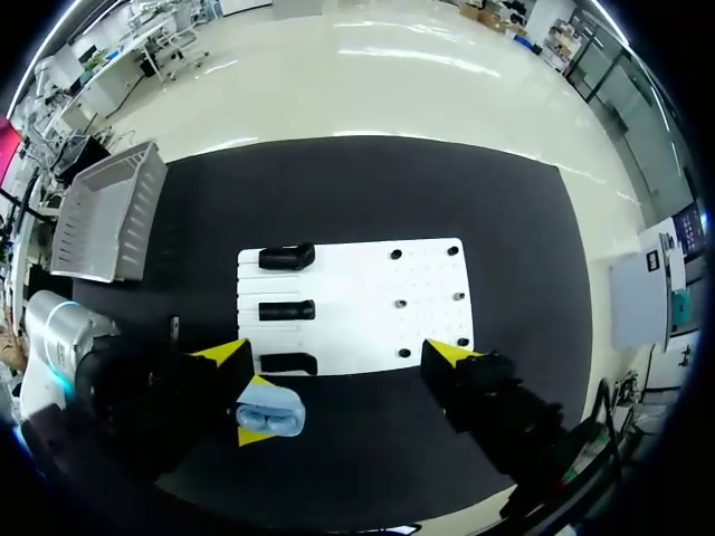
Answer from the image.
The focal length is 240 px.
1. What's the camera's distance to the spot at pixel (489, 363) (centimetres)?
6.6cm
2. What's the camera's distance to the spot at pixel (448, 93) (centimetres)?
27.3cm
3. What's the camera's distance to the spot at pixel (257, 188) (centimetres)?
31.5cm
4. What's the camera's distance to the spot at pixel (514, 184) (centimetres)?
33.7cm
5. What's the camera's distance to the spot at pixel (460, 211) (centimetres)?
31.5cm
